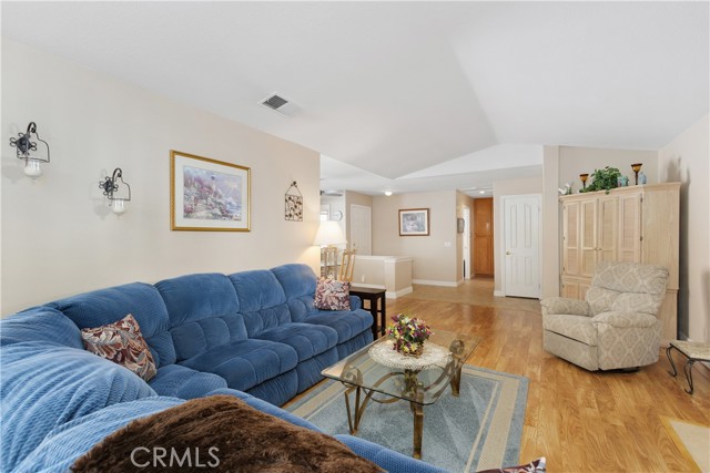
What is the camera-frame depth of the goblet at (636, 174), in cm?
380.0
